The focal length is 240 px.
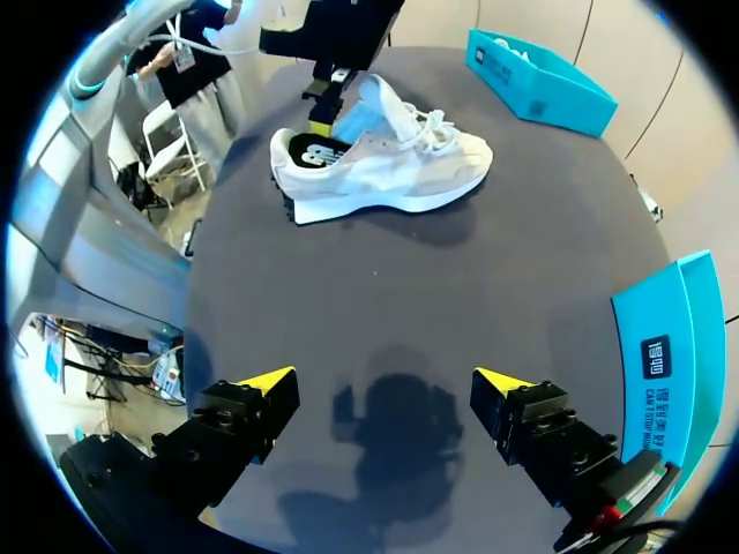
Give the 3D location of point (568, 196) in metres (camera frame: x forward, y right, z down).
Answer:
(0.308, 0.312, -0.149)

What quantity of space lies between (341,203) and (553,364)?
331 millimetres

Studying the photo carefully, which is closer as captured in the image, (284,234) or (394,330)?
(394,330)

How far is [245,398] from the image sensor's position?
0.071m

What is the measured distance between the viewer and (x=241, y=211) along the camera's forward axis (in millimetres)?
330

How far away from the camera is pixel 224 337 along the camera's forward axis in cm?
26.4

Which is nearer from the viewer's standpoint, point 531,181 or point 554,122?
point 531,181

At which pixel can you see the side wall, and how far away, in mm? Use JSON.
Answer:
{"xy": [360, 113], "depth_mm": 241}

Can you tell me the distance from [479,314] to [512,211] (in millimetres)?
161

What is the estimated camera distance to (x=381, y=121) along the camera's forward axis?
25.4 cm

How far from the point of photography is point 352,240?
29.7 cm

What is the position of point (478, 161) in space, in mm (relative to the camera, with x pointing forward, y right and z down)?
(263, 117, -155)

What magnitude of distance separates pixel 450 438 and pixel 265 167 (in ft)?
1.613

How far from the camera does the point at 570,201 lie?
30.5 centimetres

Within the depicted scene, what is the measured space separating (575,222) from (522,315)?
0.656ft

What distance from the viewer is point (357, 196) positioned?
0.283 m

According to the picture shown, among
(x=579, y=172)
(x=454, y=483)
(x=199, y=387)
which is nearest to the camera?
(x=454, y=483)

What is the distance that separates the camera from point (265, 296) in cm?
28.0
